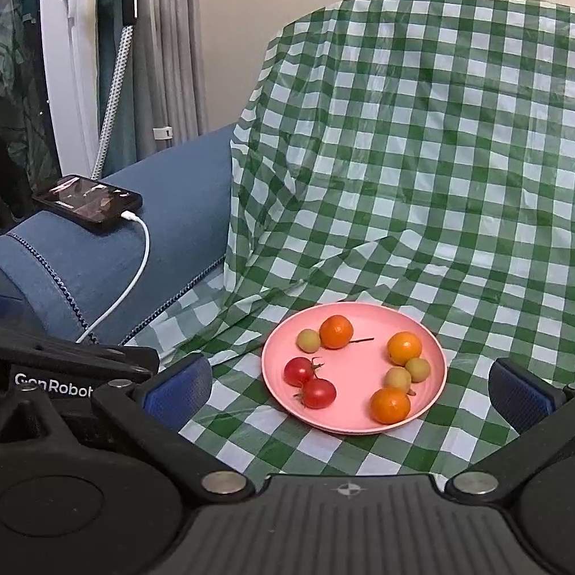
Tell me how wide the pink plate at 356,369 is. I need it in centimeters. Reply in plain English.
The pink plate at 356,369 has a width of 20.0 cm.
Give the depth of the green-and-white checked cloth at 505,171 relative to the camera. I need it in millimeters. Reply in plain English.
Measured from the camera, the green-and-white checked cloth at 505,171 is 682 mm away.
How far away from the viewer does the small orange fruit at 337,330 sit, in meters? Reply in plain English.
Seen from the camera, the small orange fruit at 337,330 lies at a depth of 0.486 m.
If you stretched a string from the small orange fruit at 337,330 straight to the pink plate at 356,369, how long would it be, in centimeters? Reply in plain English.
The Euclidean distance from the small orange fruit at 337,330 to the pink plate at 356,369 measures 5.0 cm.
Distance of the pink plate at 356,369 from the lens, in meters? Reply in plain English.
From where the picture was taken, the pink plate at 356,369 is about 0.470 m away.
